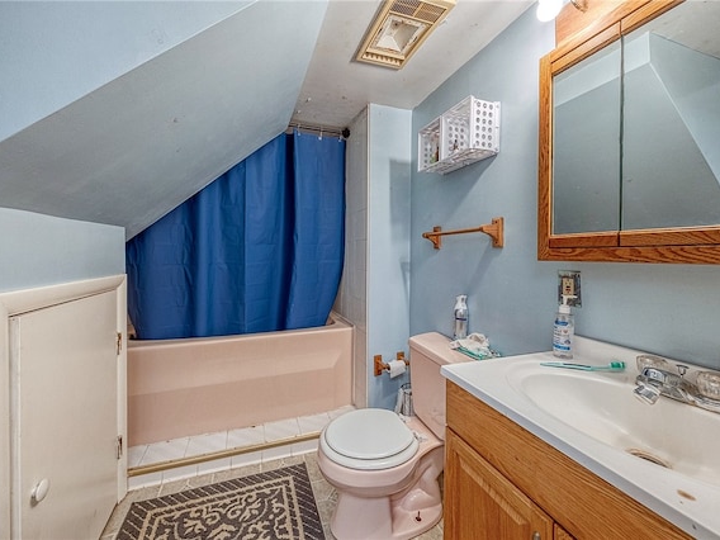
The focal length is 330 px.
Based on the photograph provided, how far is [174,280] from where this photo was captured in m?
2.02

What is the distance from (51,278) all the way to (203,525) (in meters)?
1.11

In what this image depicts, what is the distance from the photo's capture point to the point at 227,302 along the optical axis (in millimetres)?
2117

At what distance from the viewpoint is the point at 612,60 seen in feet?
2.77

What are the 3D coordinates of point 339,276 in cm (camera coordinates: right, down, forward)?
(-14, 5, 233)

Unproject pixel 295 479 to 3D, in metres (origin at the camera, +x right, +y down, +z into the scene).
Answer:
(-0.31, 1.03, 1.62)

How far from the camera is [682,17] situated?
701mm

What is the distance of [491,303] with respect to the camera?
1320 millimetres

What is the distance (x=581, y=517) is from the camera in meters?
0.54

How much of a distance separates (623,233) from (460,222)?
0.77 meters

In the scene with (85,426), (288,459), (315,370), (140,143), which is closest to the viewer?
(140,143)

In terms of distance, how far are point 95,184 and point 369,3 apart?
1.06 metres

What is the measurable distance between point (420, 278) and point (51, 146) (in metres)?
1.58

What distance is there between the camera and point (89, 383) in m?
1.22

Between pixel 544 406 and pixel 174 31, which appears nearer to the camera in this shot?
pixel 174 31

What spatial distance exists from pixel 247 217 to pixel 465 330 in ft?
4.83

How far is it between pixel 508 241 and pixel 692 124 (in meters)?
0.60

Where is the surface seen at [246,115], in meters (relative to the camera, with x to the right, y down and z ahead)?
(-0.47, -0.65, 1.40)

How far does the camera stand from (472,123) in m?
1.22

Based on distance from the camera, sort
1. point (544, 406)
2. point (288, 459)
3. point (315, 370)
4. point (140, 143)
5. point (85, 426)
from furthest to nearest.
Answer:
point (315, 370), point (288, 459), point (85, 426), point (140, 143), point (544, 406)

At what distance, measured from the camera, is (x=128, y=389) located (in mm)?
1838

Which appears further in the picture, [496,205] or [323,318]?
[323,318]

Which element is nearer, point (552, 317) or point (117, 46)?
point (117, 46)
